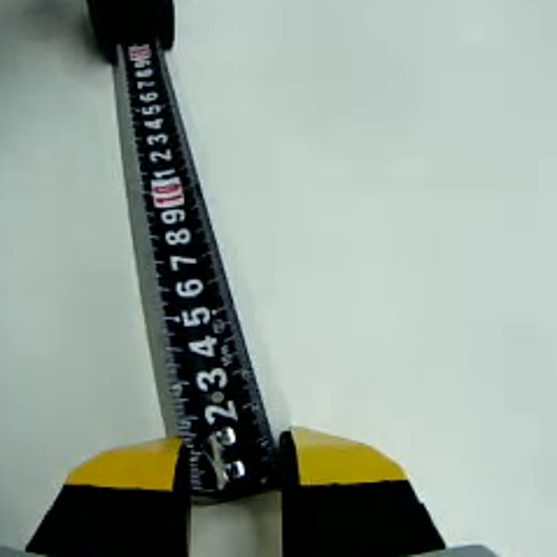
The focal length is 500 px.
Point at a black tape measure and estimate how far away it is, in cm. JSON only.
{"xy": [210, 392], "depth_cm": 12.8}
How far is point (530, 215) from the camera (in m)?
0.167
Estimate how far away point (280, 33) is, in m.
0.258
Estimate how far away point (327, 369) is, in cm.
13.8
